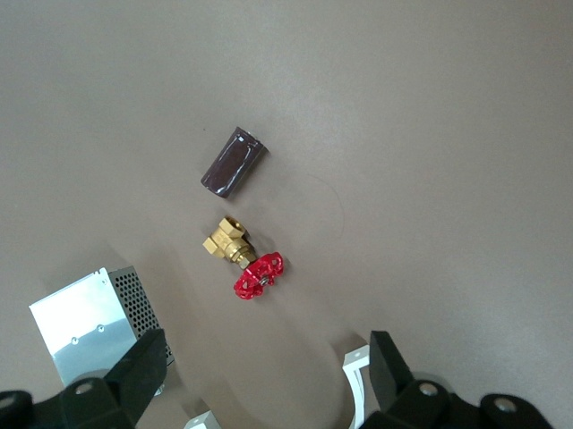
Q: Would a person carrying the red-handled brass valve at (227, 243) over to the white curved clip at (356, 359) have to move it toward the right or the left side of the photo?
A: right
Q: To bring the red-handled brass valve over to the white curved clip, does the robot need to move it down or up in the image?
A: down
